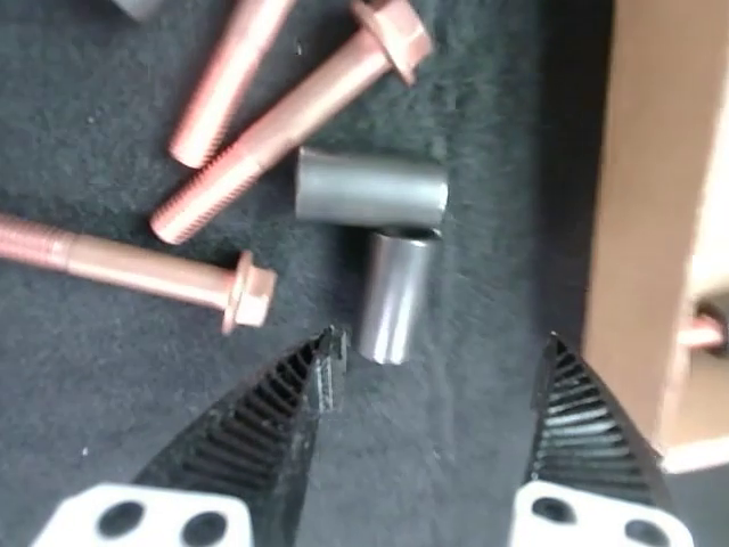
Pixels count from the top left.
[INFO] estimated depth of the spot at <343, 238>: 15.2cm
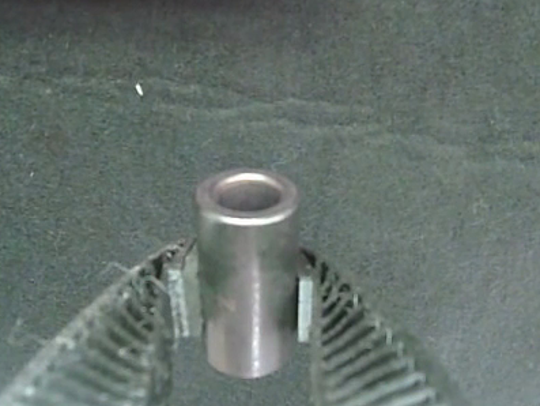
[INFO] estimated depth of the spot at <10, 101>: 22.1cm
